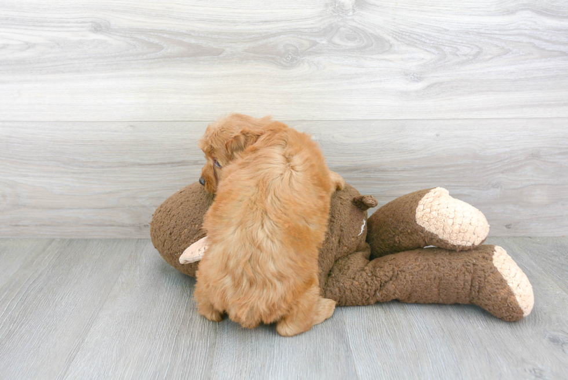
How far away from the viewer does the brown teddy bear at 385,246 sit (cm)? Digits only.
70.9
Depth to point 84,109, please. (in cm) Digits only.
79.8
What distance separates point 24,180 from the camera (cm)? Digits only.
84.5
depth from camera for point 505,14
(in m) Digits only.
0.748
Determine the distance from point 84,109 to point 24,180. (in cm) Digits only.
16.9
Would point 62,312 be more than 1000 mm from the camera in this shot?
no
